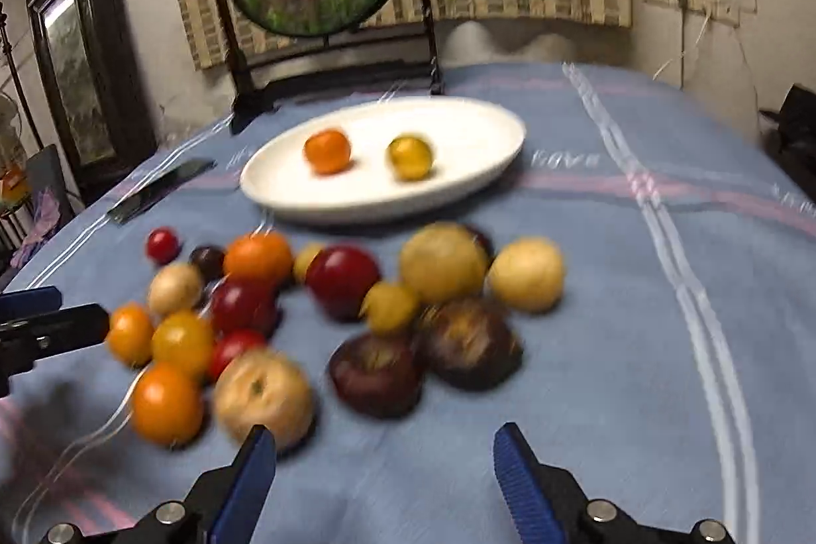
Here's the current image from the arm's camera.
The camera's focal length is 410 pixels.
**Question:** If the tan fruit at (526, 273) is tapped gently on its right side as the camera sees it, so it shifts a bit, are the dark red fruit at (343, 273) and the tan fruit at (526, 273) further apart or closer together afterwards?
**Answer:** closer together

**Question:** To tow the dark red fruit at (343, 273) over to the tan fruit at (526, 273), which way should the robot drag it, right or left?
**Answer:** right

